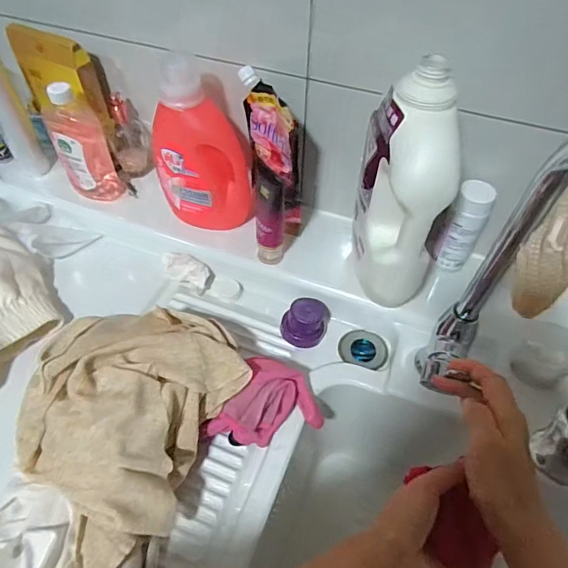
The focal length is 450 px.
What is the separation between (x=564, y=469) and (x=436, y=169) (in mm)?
280

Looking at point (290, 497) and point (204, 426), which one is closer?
point (204, 426)

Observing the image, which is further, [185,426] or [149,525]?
[185,426]

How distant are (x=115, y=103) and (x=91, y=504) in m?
0.538

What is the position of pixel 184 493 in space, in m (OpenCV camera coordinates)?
(-0.104, 0.219, 0.479)

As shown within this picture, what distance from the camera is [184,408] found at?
1.559 ft

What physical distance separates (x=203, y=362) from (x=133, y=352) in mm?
78

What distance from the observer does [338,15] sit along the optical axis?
58.6cm

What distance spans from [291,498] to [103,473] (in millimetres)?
305

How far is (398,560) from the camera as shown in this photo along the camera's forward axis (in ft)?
1.073

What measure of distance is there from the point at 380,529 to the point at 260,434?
0.637ft

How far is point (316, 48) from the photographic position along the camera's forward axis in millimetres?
607

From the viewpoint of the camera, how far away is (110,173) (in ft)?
2.321

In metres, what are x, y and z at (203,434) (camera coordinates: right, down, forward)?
(-0.088, 0.165, 0.501)

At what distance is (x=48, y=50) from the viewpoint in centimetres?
61.6

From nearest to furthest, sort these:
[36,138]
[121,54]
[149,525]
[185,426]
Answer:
[149,525] → [185,426] → [121,54] → [36,138]

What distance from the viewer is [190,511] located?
0.472 meters

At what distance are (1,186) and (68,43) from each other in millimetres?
280

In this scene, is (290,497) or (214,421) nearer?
(214,421)

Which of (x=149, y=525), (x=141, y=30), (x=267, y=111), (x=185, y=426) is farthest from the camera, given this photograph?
(x=141, y=30)

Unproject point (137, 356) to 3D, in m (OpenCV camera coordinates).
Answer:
(-0.162, 0.080, 0.503)

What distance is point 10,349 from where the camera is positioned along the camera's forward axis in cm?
56.1

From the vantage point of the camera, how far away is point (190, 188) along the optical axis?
0.632m
